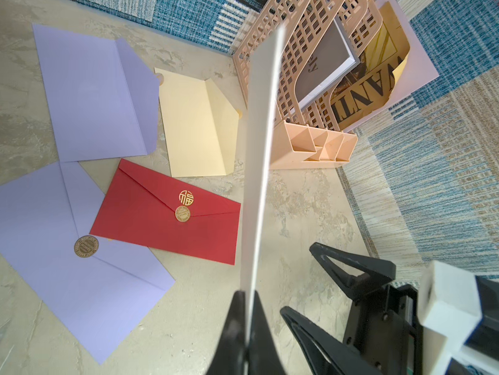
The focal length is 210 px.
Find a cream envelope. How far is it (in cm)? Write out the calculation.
Location: (200, 117)
Endpoints: (163, 125), (238, 114)
Size in pixels = √((238 − 163)² + (125 − 114)²) = 76 px
True size ≈ 15.0 cm
Depth = focal length × true size ÷ size in pixels = 210 × 15.0 ÷ 76 = 41.4 cm
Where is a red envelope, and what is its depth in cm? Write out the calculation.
Location: (136, 217)
Endpoints: (161, 249), (177, 179)
Size in pixels = √((177 − 161)² + (249 − 179)²) = 72 px
True size ≈ 10.7 cm
Depth = focal length × true size ÷ size in pixels = 210 × 10.7 ÷ 72 = 31.2 cm
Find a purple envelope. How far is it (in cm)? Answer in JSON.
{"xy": [100, 85], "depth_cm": 33.9}
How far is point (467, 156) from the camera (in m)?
0.492
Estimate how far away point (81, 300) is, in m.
0.242
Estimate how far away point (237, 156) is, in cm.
46.0
